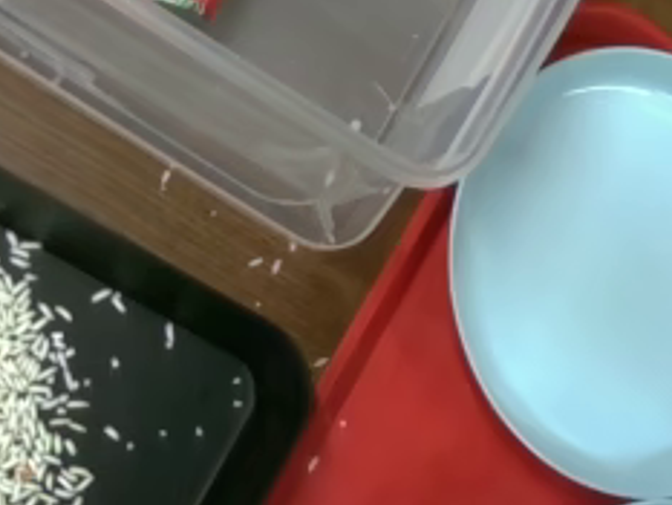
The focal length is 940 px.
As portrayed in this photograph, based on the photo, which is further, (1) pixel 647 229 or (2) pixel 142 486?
(1) pixel 647 229

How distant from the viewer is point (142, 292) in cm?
32.5

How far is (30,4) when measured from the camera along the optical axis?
1.068ft

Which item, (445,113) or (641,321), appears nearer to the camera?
(445,113)

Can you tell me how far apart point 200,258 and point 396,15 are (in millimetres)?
122

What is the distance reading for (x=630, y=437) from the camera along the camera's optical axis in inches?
14.63

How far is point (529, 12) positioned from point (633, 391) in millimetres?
176

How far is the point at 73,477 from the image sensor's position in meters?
0.316

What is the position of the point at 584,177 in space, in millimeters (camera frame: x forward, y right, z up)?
(383, 104, 31)

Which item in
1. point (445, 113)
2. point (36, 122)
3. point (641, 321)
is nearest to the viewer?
point (445, 113)

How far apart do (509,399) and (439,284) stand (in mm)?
52

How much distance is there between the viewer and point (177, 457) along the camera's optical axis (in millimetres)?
326

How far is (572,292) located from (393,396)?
0.087 m

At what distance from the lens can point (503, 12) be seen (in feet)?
1.038

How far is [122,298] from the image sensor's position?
329 mm

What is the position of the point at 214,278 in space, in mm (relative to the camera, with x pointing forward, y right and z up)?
(339, -41, -10)

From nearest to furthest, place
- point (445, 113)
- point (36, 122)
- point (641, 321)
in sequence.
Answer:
point (445, 113) < point (36, 122) < point (641, 321)

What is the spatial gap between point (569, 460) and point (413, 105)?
15.1 centimetres

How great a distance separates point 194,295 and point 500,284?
0.121m

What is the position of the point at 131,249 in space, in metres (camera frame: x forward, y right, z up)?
(0.310, -0.063, 0.000)

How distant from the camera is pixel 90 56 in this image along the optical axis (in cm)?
33.3

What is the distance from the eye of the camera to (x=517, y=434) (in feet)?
1.142
